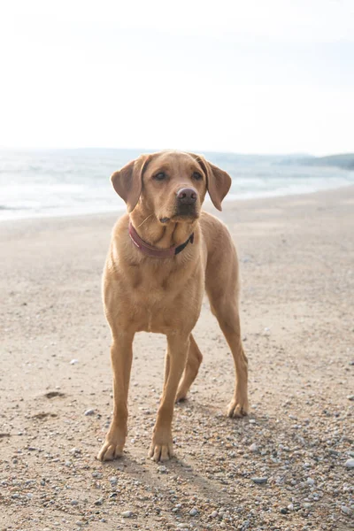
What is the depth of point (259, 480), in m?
3.328
